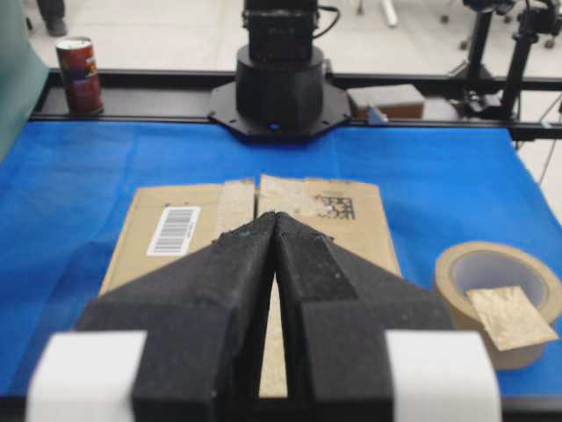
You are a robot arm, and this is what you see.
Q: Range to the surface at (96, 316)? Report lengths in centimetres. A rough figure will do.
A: 7 cm
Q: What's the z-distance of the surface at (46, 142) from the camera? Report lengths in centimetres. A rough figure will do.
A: 74 cm
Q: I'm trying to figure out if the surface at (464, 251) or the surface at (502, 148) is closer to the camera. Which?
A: The surface at (464, 251)
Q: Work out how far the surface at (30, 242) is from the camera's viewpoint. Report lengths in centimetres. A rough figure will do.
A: 56 cm
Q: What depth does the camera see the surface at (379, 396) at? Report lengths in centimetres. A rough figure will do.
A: 6 cm
